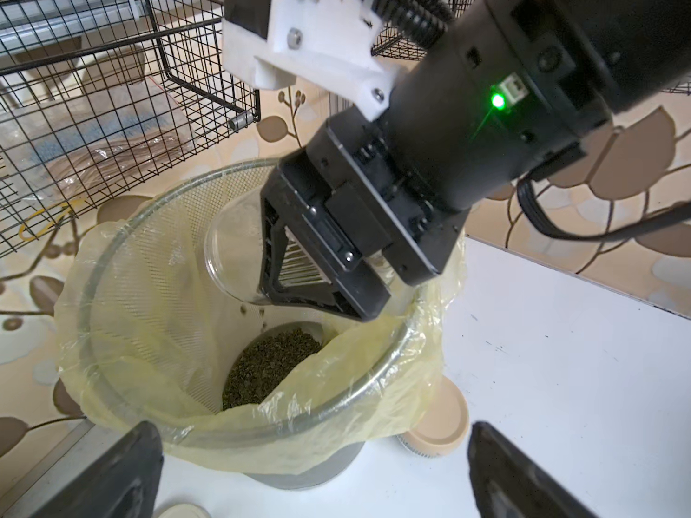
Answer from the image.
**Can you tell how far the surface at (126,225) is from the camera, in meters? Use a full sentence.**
The camera is separated from the surface at (126,225) by 0.258 m.

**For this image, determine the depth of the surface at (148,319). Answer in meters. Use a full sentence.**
Looking through the camera, the surface at (148,319) is about 0.271 m away.

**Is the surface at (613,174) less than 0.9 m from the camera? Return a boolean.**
true

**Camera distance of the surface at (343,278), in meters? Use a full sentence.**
From the look of it, the surface at (343,278) is 0.136 m from the camera.

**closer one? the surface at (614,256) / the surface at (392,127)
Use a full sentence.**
Between the surface at (614,256) and the surface at (392,127), the one that comes first in depth is the surface at (392,127).

